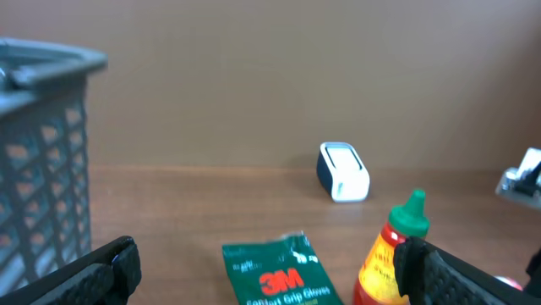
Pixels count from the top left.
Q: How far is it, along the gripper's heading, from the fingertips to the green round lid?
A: 15.8 cm.
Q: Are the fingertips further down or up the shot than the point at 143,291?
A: Up.
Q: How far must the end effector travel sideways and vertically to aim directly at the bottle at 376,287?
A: 12.4 cm right / 21.0 cm down.
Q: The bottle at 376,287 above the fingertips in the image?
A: No.
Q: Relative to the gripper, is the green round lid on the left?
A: No.
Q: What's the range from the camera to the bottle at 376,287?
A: 31.9 cm.
